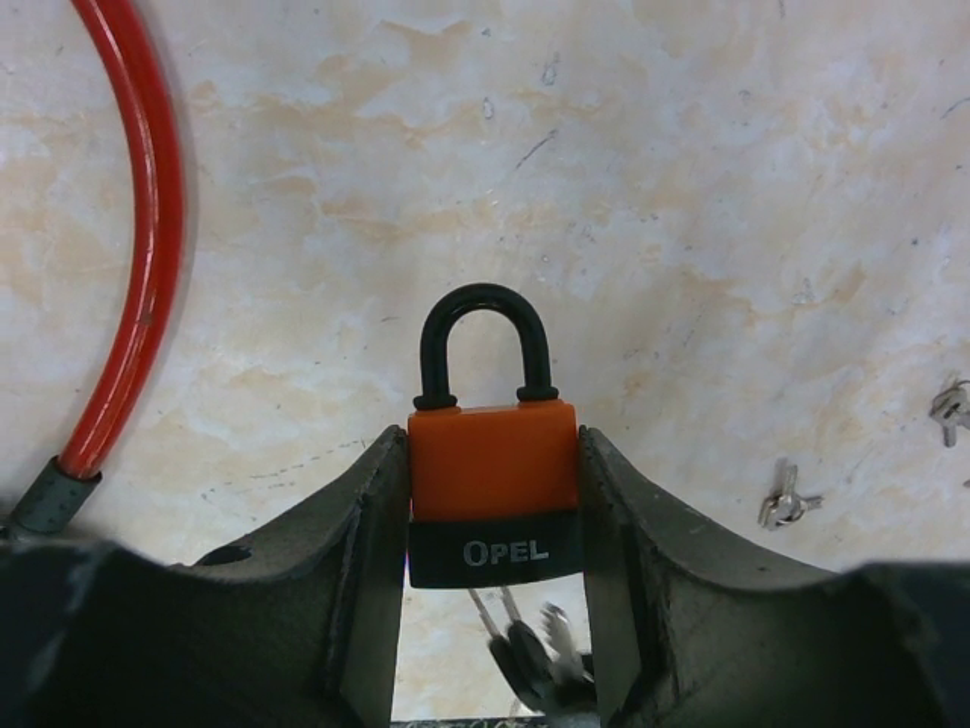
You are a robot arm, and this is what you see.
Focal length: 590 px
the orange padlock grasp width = 4.1 cm
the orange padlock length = 7.2 cm
